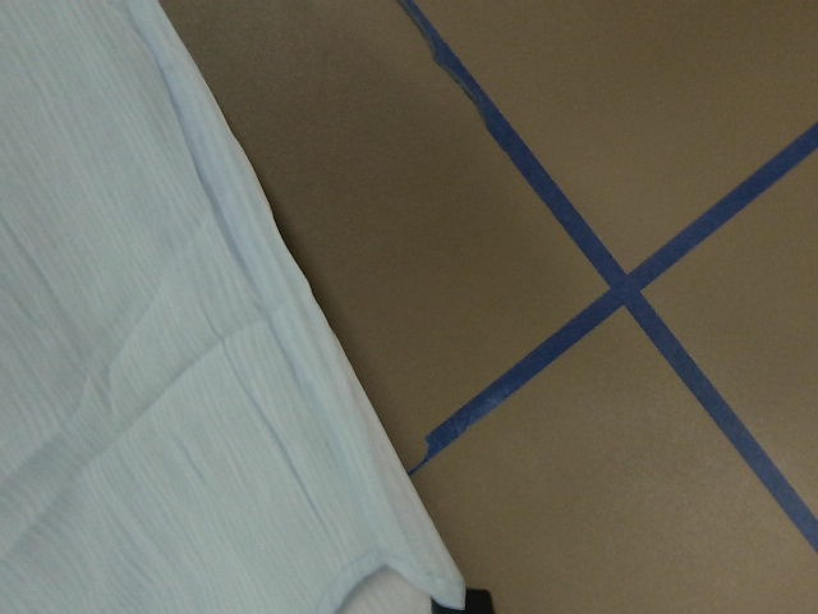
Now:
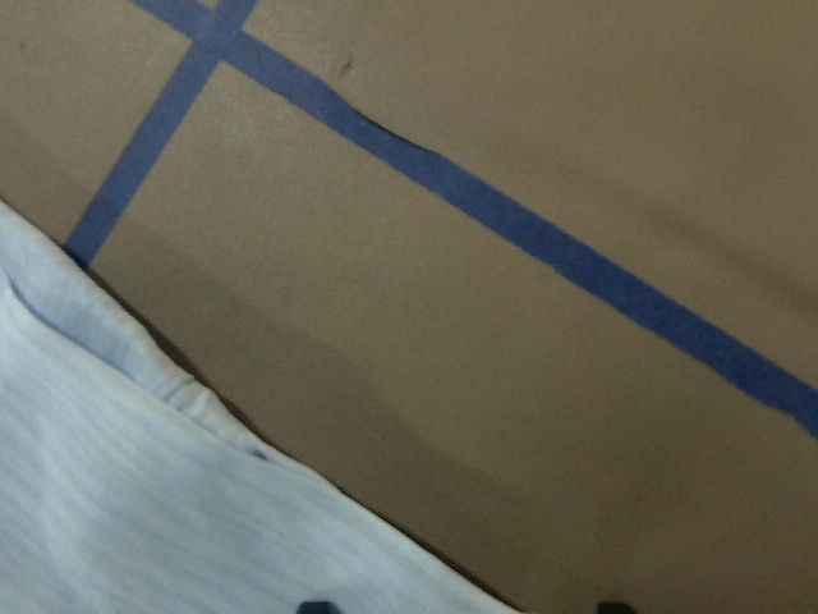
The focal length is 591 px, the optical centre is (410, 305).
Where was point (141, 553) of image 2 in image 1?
out of view
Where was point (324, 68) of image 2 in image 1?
out of view
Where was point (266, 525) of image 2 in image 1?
out of view
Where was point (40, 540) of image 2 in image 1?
out of view
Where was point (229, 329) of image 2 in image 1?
out of view
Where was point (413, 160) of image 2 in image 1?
out of view
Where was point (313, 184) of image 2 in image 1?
out of view
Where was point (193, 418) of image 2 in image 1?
out of view
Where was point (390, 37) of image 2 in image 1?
out of view
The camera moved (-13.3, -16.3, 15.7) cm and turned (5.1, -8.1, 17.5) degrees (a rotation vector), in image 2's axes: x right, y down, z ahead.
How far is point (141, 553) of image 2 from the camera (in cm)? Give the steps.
In image 1: out of view, so can't triangulate
Depth ≈ 16.0 cm
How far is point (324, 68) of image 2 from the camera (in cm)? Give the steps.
In image 1: out of view, so can't triangulate
Depth ≈ 16.4 cm
